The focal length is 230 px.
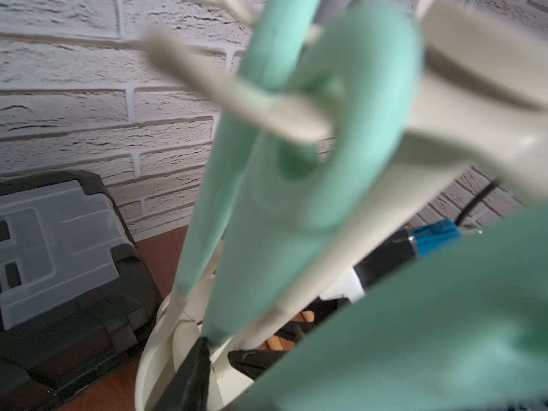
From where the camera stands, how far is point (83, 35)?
0.691 feet

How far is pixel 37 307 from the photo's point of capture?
16.8 cm

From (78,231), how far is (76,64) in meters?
0.159

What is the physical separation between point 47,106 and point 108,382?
32.5 cm

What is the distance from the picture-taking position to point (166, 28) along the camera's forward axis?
0.819ft

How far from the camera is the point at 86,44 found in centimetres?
21.6

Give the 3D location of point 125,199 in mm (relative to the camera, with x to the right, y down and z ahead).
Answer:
(-250, -9, 368)

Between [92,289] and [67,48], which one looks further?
[67,48]

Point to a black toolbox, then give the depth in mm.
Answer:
[37,277], 179 mm

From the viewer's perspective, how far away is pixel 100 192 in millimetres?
252

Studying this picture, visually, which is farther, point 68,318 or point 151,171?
point 151,171

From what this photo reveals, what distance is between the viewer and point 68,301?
17.9cm

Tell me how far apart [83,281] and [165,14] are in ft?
0.866

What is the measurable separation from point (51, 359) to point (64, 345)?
13 mm

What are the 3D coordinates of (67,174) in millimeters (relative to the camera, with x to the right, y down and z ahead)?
(-241, -34, 250)

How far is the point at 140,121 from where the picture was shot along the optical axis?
299mm

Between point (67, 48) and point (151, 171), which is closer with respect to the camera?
point (67, 48)

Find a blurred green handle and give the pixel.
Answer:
(447, 320)

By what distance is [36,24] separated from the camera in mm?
187
